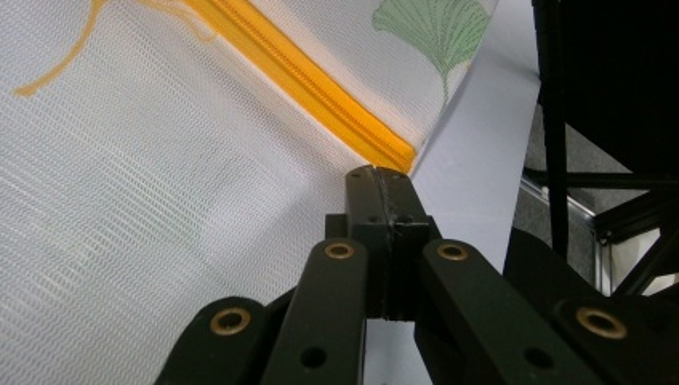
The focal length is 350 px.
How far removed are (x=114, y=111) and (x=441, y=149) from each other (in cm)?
11.4

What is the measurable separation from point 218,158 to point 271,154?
0.017 meters

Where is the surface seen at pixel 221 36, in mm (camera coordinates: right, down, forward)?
(-44, -58, 129)

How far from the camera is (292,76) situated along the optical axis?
0.421 ft

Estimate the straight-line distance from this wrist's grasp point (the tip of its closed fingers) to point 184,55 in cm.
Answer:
8.4

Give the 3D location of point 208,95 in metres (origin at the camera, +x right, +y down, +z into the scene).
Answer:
(-0.044, -0.032, 0.116)

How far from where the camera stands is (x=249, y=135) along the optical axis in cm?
11.4

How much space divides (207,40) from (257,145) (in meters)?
0.047

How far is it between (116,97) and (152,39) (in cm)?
2.7

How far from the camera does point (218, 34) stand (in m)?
0.129

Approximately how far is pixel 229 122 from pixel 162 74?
27mm

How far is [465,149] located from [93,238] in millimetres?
132

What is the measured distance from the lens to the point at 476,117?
0.513 ft

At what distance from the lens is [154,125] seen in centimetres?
10.4

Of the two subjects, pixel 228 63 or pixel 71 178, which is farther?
pixel 228 63

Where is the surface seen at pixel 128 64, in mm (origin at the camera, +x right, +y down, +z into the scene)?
(-67, -41, 110)

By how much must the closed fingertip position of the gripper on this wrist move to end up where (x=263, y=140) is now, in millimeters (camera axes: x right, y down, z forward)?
(-35, -25, 1)

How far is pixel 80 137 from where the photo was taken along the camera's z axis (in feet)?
0.314

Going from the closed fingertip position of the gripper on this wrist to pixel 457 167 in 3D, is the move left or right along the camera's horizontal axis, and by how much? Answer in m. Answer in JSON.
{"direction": "right", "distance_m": 0.037}

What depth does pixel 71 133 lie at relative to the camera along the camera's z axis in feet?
0.312

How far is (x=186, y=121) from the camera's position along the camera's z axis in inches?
4.26

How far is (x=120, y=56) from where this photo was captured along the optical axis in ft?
0.362
